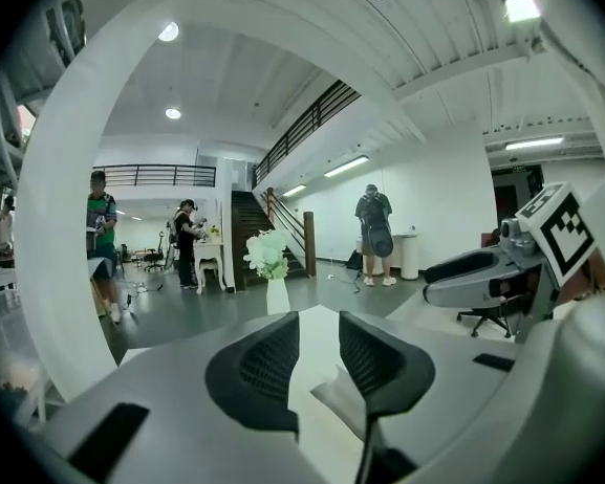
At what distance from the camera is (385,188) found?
2809 millimetres

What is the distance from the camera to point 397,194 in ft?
8.522

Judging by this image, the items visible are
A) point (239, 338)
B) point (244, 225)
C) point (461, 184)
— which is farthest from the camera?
point (244, 225)

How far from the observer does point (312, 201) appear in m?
4.617

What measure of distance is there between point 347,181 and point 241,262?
2.940m

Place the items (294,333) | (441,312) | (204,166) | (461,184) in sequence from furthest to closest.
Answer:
(204,166) → (461,184) → (441,312) → (294,333)

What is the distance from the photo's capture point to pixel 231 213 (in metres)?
2.409

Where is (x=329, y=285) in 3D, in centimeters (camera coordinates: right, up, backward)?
(43.9, -71.8, -253.2)

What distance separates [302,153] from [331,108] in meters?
1.070

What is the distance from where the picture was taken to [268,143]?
5475 mm

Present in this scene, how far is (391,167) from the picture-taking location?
8.716 feet

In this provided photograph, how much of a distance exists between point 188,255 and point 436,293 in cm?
322.6

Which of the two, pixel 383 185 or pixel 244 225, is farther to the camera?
pixel 244 225

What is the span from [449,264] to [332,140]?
2940 millimetres

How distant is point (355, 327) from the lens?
0.079 m

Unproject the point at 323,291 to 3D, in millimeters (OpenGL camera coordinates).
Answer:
(303, -741, -2288)

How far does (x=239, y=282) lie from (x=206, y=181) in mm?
4288

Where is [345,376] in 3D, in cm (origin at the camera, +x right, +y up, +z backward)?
(9.8, -33.6, -31.9)

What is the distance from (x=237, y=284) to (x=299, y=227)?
1762 mm

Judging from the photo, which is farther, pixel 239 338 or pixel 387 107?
pixel 387 107

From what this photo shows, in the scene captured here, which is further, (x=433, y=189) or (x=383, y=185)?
(x=383, y=185)

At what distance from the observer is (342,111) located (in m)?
1.982

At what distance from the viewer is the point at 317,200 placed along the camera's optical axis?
14.683ft
